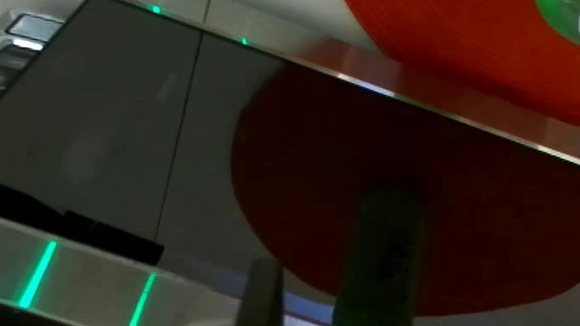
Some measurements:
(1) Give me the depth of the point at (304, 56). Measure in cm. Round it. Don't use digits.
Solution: Forty-five centimetres.
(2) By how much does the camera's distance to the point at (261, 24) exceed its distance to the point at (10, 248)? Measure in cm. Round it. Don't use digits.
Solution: Seventeen centimetres.
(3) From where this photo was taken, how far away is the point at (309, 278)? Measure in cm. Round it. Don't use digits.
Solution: Thirty-three centimetres.
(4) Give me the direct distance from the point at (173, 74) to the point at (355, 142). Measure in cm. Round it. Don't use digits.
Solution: Thirteen centimetres.
